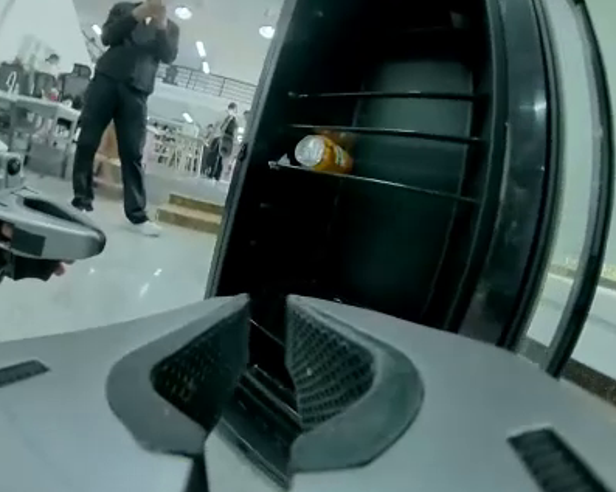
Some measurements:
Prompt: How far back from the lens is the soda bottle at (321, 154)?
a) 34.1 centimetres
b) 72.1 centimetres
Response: a) 34.1 centimetres

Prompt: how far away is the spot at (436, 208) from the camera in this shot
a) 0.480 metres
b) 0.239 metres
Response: a) 0.480 metres

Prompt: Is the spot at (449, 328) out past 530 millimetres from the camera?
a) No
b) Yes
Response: a) No

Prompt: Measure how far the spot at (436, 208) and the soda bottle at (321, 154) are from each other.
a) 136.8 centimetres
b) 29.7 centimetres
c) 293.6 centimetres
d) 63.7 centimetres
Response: b) 29.7 centimetres

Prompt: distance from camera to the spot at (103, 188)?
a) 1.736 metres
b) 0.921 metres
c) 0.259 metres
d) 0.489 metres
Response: a) 1.736 metres

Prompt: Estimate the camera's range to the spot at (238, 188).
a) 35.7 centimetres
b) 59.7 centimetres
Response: a) 35.7 centimetres

